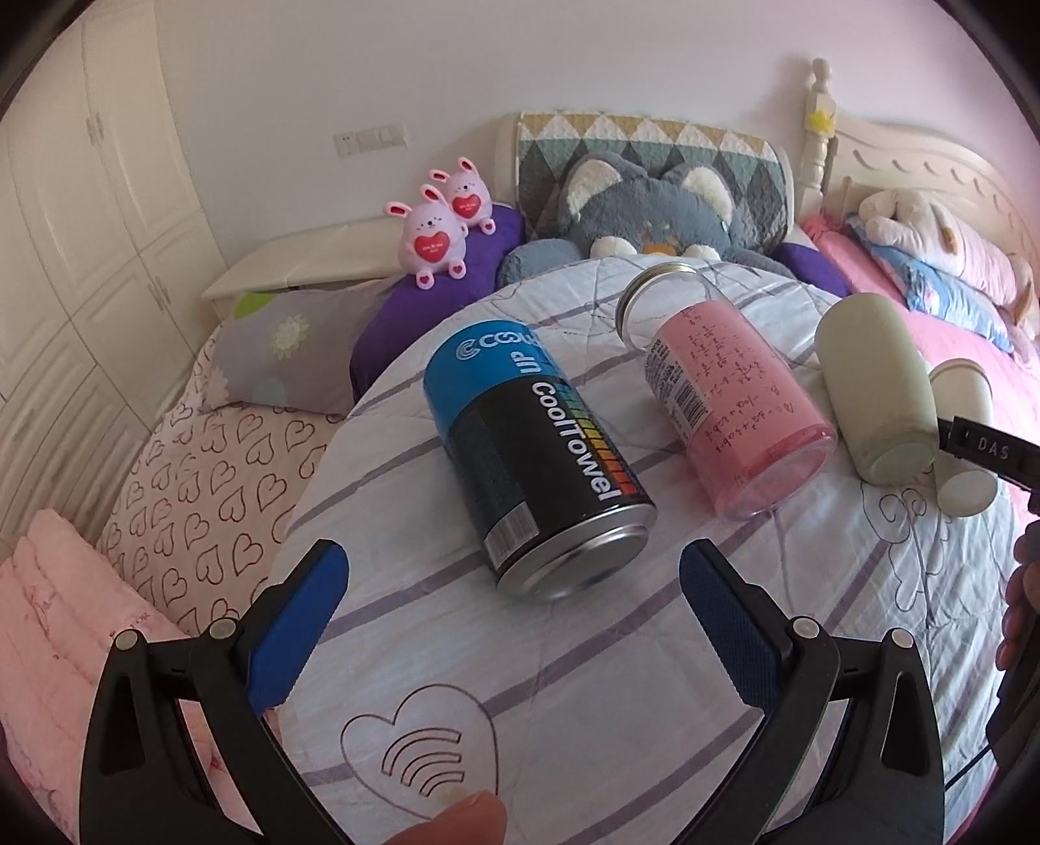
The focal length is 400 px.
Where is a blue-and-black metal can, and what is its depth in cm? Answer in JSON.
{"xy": [558, 506], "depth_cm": 12.4}
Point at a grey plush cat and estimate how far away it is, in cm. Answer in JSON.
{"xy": [615, 209], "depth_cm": 72.3}
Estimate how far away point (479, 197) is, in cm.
72.7
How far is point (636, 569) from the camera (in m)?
0.163
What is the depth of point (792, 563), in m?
0.152
